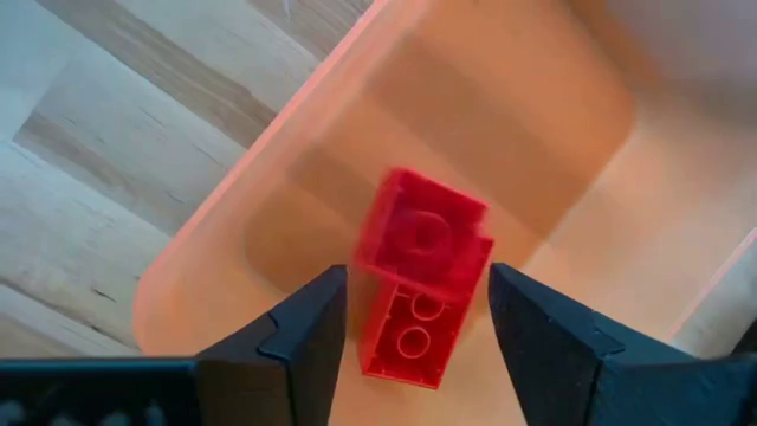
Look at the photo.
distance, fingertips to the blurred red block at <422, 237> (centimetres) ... 2.4
